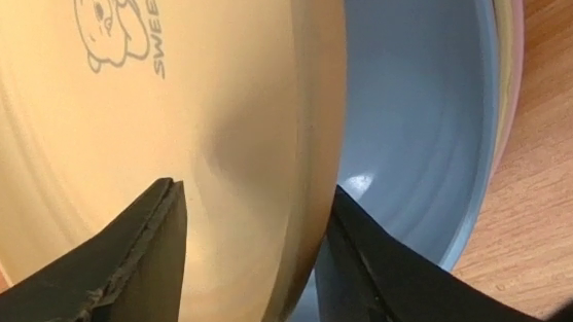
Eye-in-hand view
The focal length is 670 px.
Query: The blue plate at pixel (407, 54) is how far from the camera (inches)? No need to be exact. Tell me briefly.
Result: Close to 7 in.
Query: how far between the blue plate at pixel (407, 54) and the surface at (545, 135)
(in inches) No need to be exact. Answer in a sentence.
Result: I'd say 2 in.
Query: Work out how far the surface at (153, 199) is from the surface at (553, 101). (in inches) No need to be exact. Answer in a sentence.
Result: The distance is about 5 in.
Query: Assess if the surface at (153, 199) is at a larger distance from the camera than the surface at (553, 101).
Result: no
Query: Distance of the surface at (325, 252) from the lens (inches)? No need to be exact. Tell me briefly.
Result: 5 in.
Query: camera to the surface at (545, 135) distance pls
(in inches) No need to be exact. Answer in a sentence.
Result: Its depth is about 7 in.
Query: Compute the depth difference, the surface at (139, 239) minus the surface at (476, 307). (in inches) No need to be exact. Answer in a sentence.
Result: My estimate is 1 in.
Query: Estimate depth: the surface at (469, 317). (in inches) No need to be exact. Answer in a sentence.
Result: It's 3 in away.
